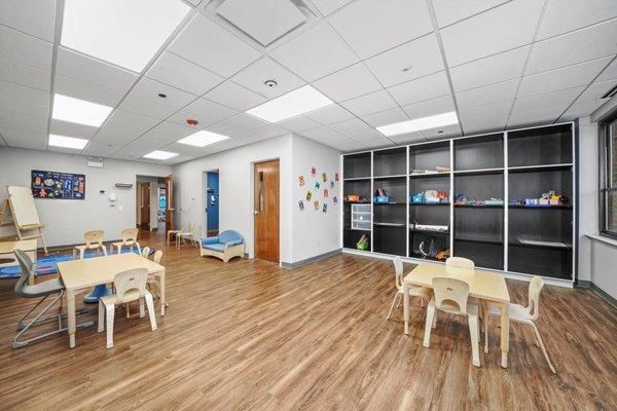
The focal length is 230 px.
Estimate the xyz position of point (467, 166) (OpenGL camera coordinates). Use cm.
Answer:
(337, 82, -491)

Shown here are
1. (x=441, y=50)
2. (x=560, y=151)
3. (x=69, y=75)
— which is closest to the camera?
(x=441, y=50)

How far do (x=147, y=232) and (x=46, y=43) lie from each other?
31.0 feet

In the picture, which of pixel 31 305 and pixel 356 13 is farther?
pixel 31 305

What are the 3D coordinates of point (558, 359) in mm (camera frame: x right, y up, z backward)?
(2246, -1379, -2078)

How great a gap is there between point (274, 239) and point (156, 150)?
4219 millimetres

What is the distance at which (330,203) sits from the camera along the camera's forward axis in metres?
5.95

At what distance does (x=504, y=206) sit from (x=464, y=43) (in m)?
3.47

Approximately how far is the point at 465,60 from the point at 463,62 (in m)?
0.04

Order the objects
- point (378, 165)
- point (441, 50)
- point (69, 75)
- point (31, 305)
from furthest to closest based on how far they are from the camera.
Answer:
1. point (378, 165)
2. point (31, 305)
3. point (69, 75)
4. point (441, 50)

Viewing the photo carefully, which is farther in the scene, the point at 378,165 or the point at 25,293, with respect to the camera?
the point at 378,165

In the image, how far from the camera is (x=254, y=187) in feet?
18.4

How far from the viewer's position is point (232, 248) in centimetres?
543

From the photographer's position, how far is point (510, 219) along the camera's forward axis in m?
4.46

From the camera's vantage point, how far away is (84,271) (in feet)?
8.34

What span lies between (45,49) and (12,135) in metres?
4.63

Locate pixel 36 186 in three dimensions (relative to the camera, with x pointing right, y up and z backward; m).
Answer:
(-7.37, 0.52, -6.28)

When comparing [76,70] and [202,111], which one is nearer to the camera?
[76,70]

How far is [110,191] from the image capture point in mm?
7559

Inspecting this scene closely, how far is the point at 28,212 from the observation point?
5.64m

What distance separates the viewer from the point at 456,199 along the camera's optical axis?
4.87 m

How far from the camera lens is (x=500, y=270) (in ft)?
14.4

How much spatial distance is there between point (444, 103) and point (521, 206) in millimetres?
2572
